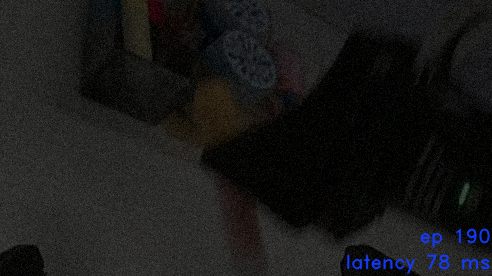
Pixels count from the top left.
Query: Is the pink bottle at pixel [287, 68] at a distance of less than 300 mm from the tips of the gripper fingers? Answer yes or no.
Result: no
